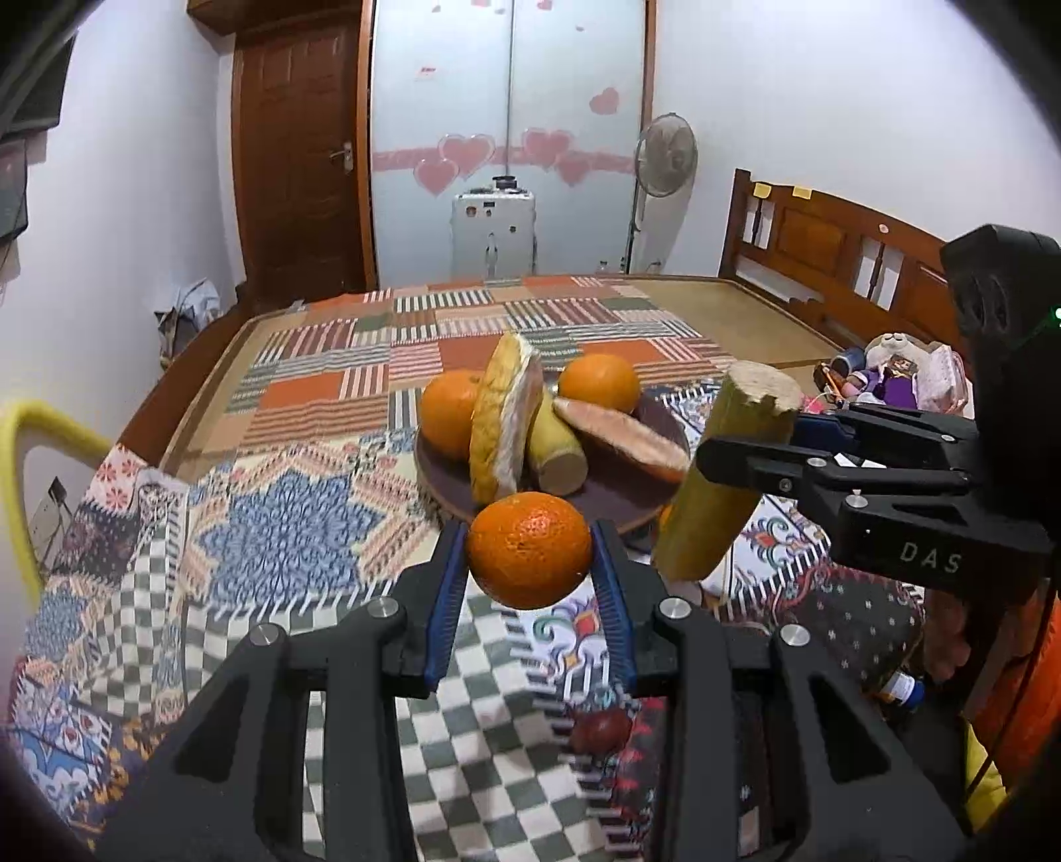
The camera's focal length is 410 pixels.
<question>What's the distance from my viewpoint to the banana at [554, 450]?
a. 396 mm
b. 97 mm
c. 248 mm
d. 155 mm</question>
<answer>c</answer>
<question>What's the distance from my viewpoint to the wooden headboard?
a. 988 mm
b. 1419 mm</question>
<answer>a</answer>
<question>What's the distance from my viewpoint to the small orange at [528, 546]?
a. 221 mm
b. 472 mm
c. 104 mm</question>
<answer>c</answer>
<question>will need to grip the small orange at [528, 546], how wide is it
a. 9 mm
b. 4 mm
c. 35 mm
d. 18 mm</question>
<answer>c</answer>
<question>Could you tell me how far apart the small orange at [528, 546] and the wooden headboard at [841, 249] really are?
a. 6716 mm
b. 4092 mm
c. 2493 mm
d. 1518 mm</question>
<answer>d</answer>
